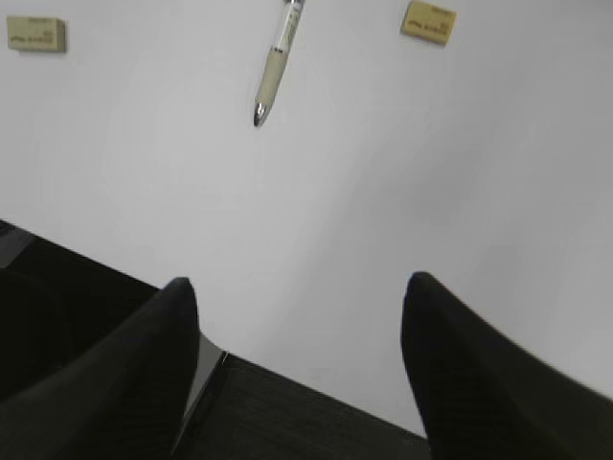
> Camera-to-beige pen at <278, 61> range? Reply in plain English.
315 mm.
> Estimate depth: the spot at pixel <380, 31>. Reply in plain English.
The spot at pixel <380, 31> sits about 324 mm away.
> What depth would a depth sensor at the camera report for the spot at pixel <411, 364>? Reply in plain English.
About 116 mm.
> How far is the spot at pixel <167, 82> away from the beige pen at <278, 61>? Reply in plain English.
Just about 78 mm.
